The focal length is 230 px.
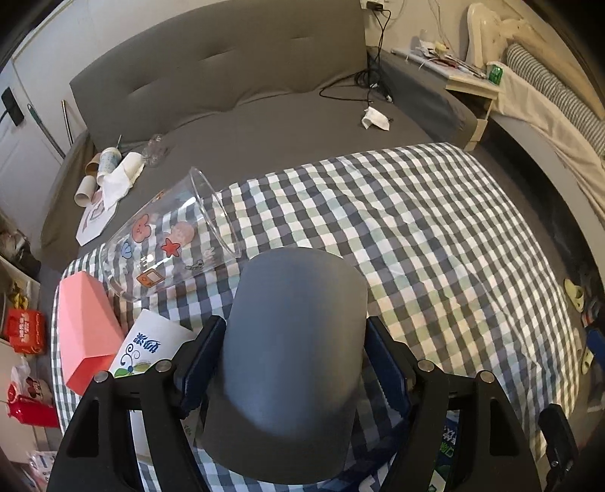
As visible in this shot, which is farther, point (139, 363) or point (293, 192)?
point (293, 192)

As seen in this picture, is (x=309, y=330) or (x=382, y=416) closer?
(x=309, y=330)

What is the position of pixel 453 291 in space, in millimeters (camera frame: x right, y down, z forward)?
(122, 25, 147)

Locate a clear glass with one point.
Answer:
[170,238]

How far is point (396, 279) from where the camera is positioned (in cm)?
15.6

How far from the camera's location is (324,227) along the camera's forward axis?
181 millimetres

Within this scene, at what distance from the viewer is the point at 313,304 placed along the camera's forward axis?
9.1 cm

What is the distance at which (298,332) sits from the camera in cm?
8.4

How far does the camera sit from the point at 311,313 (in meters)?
0.089

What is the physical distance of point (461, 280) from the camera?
149 millimetres

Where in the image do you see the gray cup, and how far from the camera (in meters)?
[291, 360], 0.079 meters

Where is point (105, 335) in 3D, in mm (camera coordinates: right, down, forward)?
(-127, 51, 113)

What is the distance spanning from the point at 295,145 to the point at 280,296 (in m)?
0.555

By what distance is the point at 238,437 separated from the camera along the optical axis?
0.065m

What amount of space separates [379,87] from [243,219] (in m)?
0.872

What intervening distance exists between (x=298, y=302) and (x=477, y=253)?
0.177 m

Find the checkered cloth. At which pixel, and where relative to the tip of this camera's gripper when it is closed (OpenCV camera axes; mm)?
[416, 234], offset (99, -55, 39)

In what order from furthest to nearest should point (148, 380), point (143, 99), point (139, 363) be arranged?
point (143, 99) > point (139, 363) > point (148, 380)

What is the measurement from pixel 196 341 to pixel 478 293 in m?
0.195

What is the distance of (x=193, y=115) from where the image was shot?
27.24 inches
